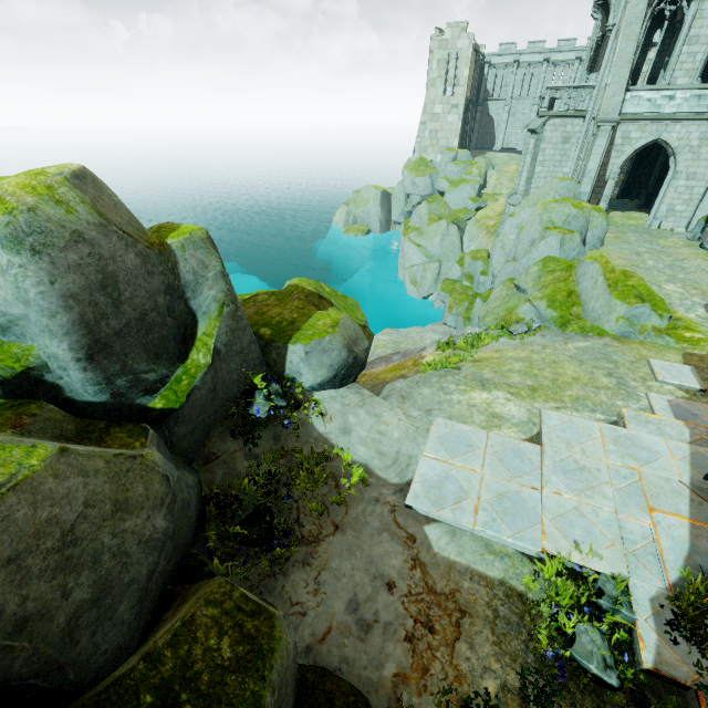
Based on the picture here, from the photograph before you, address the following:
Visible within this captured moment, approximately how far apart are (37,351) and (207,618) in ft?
12.6

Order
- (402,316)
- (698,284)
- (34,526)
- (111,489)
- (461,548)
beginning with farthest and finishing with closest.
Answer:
1. (402,316)
2. (698,284)
3. (461,548)
4. (111,489)
5. (34,526)

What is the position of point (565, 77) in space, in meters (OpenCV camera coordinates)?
(28.01, -36.50, 46.81)

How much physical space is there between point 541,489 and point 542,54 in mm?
61743

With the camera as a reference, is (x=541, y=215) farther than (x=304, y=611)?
Yes

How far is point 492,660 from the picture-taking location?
178 inches

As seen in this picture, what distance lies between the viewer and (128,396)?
5.16 metres

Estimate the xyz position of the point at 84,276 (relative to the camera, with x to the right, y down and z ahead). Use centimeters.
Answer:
(-338, -98, 445)

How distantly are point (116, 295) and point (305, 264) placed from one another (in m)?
65.1

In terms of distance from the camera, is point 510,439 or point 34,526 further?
point 510,439

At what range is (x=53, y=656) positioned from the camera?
266 cm

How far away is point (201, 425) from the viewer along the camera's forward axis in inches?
235

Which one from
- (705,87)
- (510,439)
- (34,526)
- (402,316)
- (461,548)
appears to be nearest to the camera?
(34,526)

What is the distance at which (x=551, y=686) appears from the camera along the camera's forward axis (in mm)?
4305

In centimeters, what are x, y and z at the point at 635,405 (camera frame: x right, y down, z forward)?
(670, 122, 843)

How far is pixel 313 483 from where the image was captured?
6.15 m

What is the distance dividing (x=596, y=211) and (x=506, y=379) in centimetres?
1432

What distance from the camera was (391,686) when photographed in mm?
4316

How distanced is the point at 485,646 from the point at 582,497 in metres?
3.05

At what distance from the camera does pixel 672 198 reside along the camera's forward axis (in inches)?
830

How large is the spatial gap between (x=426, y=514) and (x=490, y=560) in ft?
3.78

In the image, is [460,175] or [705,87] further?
[460,175]

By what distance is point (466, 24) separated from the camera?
38438 mm
